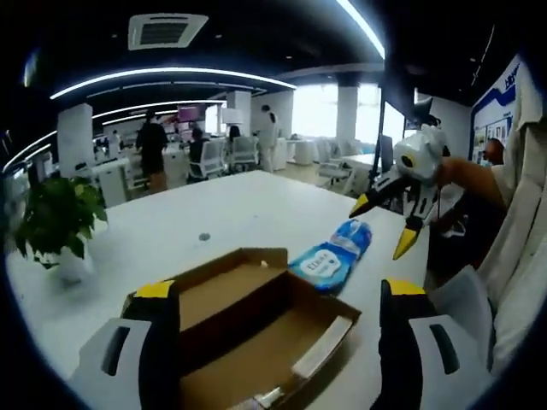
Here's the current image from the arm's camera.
- Find the depth of the surface at (177, 77). In mm, please.
- 3335 millimeters
- Let me check the distance from the pack at (333, 256) to the box at (248, 329). In mm, please.
- 261 millimeters
- camera-to-surface at (373, 246) minus camera-to-surface at (251, 342) (mm)?
- 271 millimeters
- Is the surface at (206, 144) at less than 4500 millimeters from the camera?
- yes
